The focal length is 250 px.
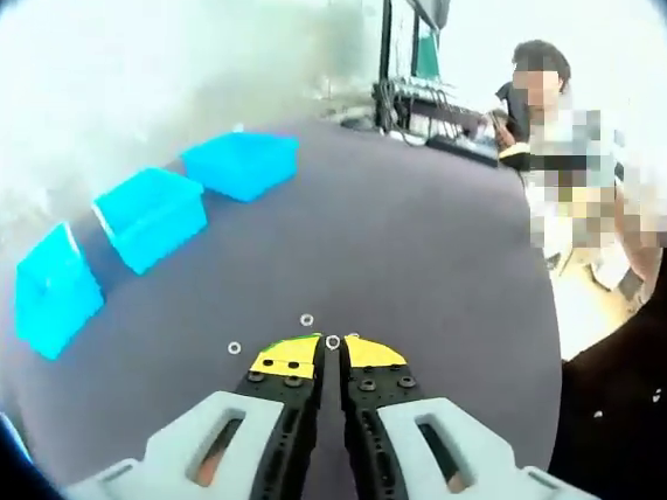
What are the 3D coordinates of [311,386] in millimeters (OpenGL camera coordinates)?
(-7, -45, -72)

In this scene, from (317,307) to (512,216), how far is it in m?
0.325

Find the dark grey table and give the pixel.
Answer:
(423,265)

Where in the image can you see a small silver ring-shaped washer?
(333,341)

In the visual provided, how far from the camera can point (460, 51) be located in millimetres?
1870

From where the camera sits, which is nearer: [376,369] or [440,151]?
[376,369]

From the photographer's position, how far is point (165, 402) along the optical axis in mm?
117

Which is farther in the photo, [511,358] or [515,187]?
[515,187]

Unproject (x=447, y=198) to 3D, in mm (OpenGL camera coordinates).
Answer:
(171, 76, -337)

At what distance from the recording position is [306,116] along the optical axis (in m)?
0.814

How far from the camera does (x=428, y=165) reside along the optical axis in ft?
1.430

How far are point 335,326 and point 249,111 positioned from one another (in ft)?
2.129

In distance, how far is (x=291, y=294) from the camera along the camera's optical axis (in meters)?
0.202

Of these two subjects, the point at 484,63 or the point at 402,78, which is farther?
the point at 484,63

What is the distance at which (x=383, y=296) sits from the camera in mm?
204

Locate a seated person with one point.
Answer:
[534,90]

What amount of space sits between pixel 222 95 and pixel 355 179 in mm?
435

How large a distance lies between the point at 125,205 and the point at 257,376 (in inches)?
13.98

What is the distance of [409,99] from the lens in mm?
549

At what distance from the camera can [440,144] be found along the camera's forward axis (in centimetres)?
50.5
